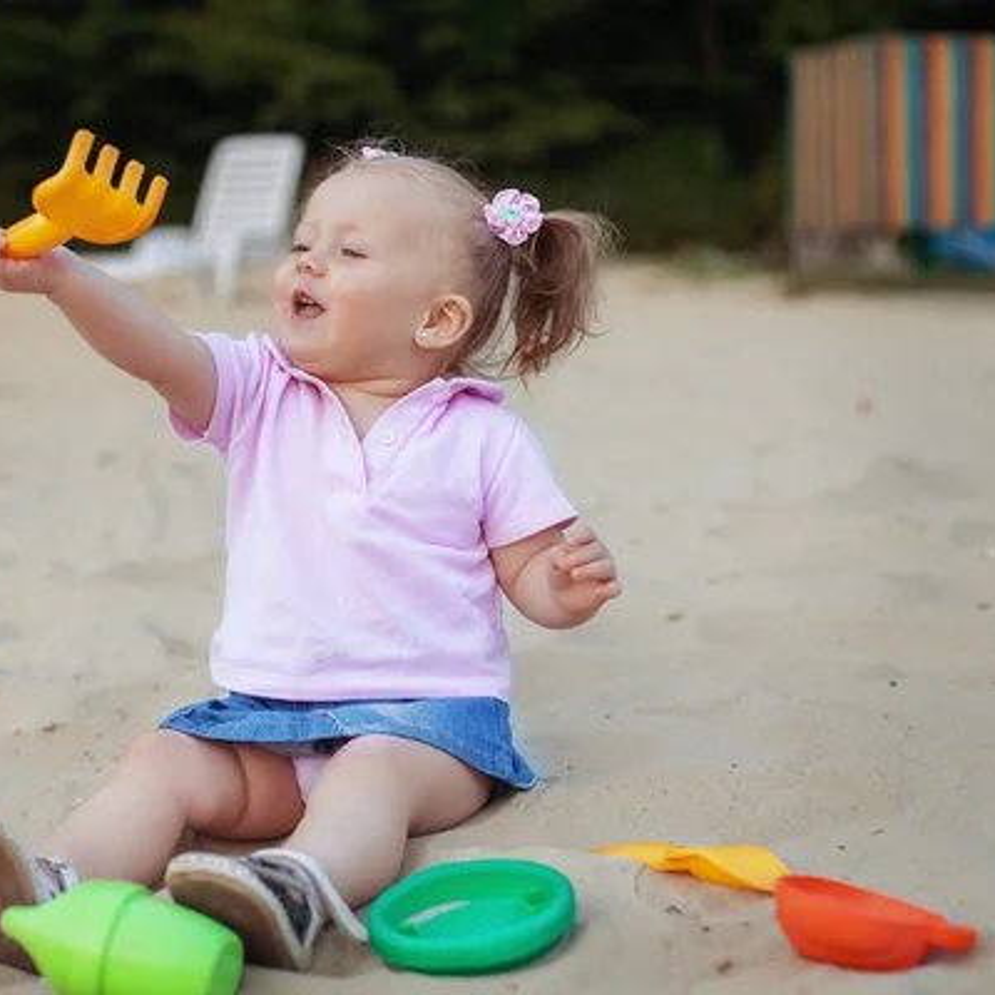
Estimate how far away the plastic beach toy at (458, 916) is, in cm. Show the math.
Edges: (365, 923), (578, 908)
Real span ≈ 20.0 cm
Span in pixels = √((578 - 365)² + (923 - 908)²) = 214 px
Focal length ≈ 1770 px
Distance = focal length × real span / span in pixels = 1770 × 20.0 / 214 = 165.4 cm
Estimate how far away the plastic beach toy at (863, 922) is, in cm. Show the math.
Edges: (773, 894), (976, 945)
Real span ≈ 17.9 cm
Span in pixels = √((976 - 773)² + (945 - 894)²) = 209 px
Distance = focal length × real span / span in pixels = 1770 × 17.9 / 209 = 151.6 cm
